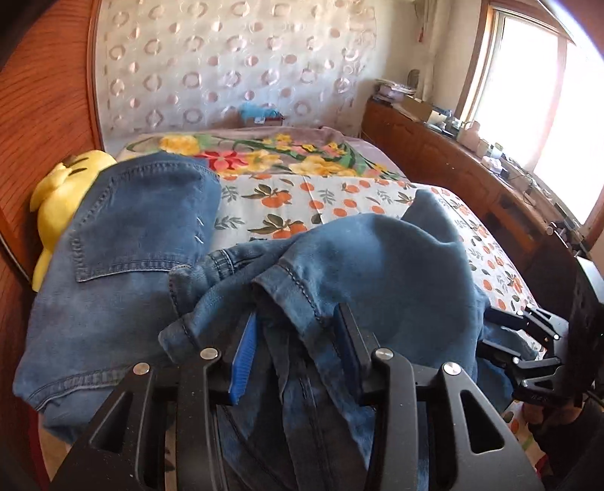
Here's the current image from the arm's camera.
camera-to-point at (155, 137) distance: 87.3 cm
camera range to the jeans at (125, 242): 13.6 cm
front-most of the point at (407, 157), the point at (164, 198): The point at (164, 198)
